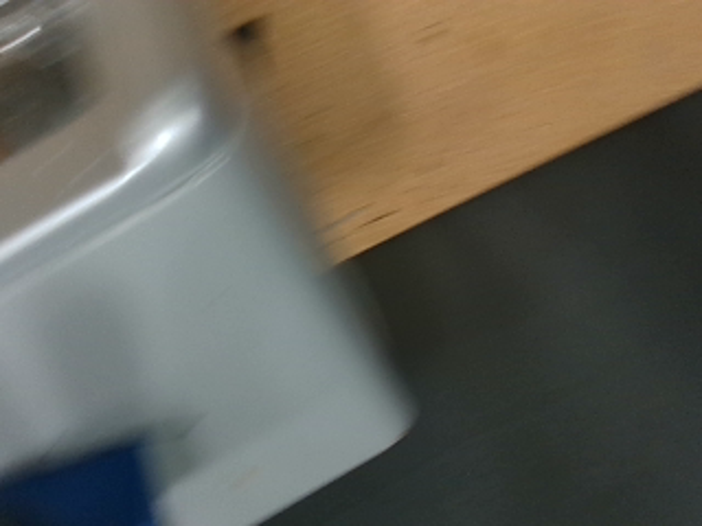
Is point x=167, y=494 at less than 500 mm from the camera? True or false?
True
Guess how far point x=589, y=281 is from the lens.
About 502 mm.
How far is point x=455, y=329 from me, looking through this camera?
It's about 506 mm away.
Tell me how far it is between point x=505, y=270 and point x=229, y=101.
The distance is about 384 mm.
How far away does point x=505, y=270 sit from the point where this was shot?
It's about 526 mm away.
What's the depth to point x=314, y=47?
Depth: 431 mm.
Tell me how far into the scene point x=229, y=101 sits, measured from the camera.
Approximately 174 mm.
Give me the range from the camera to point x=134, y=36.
Point x=134, y=36 sits about 173 mm away.
